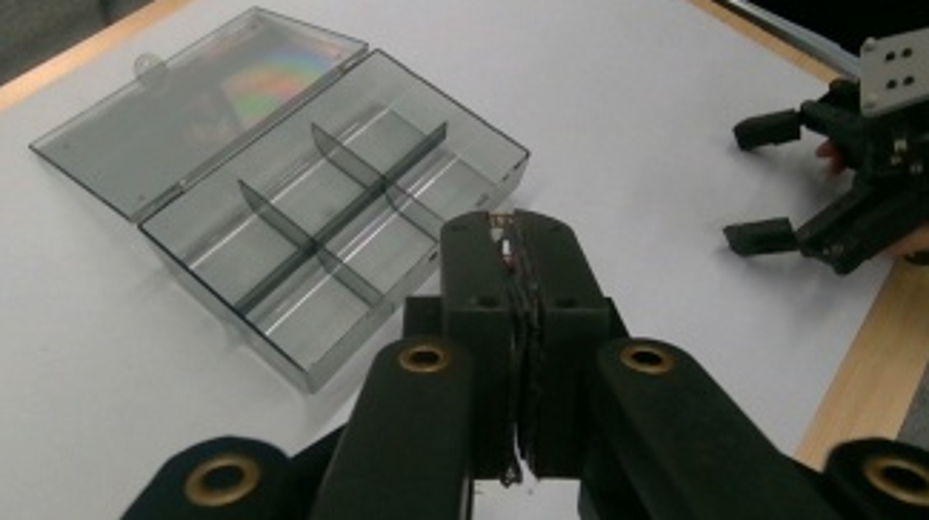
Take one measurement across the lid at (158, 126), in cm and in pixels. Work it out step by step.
True size ≈ 18.3 cm
Endpoints: (81, 184), (300, 23)
Size in pixels = √((300 - 81)² + (184 - 23)²) = 272 px
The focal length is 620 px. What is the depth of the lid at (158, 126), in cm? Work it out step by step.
Distance from the camera = focal length · true size / size in pixels = 620 · 18.3 / 272 = 41.7 cm
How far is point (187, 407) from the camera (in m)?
0.319
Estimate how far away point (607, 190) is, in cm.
41.8
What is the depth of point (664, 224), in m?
0.410
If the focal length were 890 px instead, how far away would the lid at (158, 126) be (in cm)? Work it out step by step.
Distance from the camera = focal length · true size / size in pixels = 890 · 18.3 / 272 = 59.9 cm
